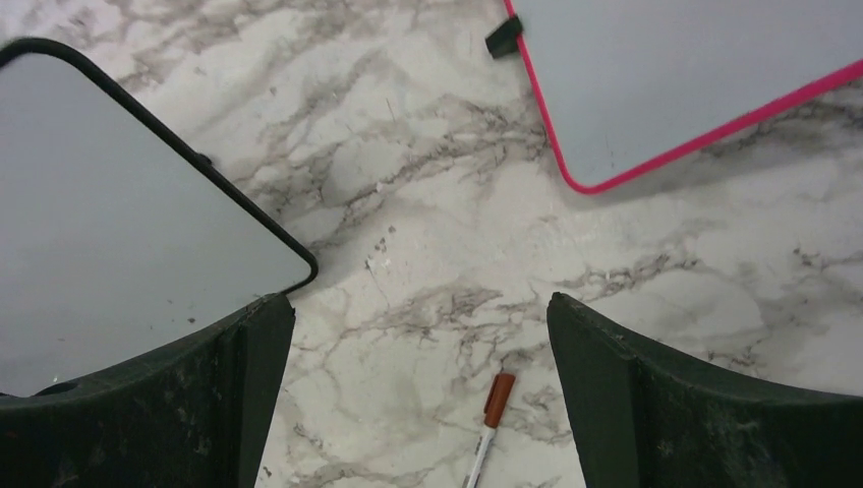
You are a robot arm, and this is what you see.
To end up at the brown cap at (505, 380), should the whiteboard at (141, 249) be nudged left or right?
A) left B) right
B

Which direction in the image, down or up, should the whiteboard at (141, 249) be moved toward the brown cap at (505, 380)?
A) up B) down
B

